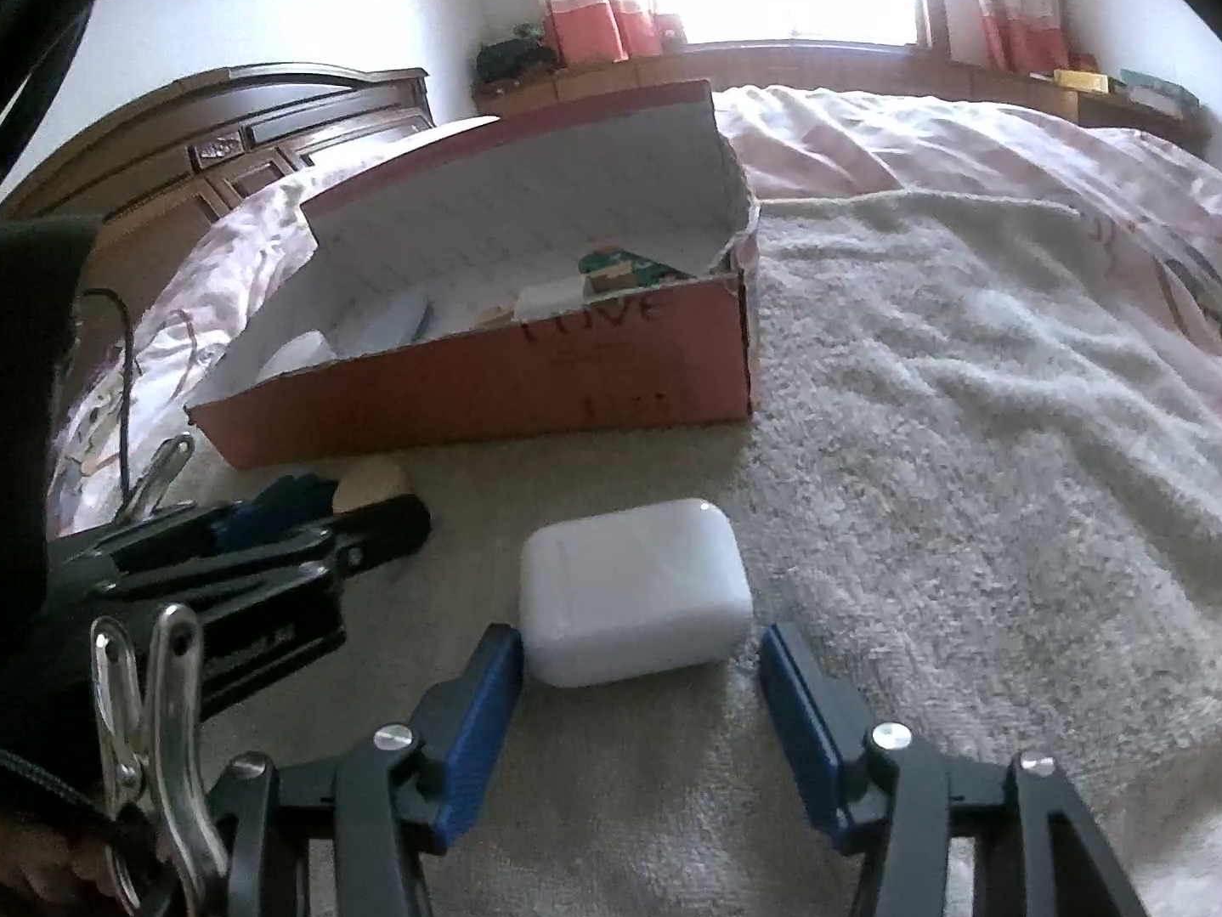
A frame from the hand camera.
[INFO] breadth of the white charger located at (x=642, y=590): 5.3 cm
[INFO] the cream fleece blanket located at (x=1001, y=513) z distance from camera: 12.6 cm
